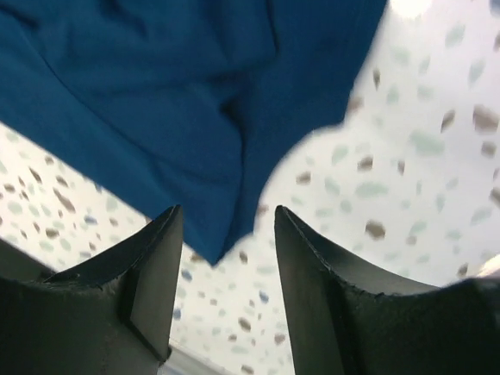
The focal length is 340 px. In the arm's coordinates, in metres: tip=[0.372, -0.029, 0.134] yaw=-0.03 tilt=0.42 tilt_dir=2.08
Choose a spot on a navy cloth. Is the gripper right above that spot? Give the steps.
Navy cloth: at (169, 78)
Spot straight below the gripper: (266, 115)
Error right in the picture ≈ -0.076 m
Error up in the picture ≈ 0.024 m
Picture right, in the arm's axes = (cos(yaw), sin(yaw)) = (cos(-0.03), sin(-0.03)) = (1.000, -0.030)
Picture up, in the arm's axes = (-sin(yaw), cos(yaw)) = (0.030, 1.000)
Move = error right * picture right + error up * picture up = -0.076 * (1.000, -0.030) + 0.024 * (0.030, 1.000) = (-0.075, 0.026) m
Goal = tip + move = (0.372, -0.029) + (-0.075, 0.026) = (0.297, -0.003) m
Length of the move = sqrt((-0.075)^2 + 0.026^2) = 0.079 m
Lined up (within 0.02 m)? 0.079 >= 0.02, so no
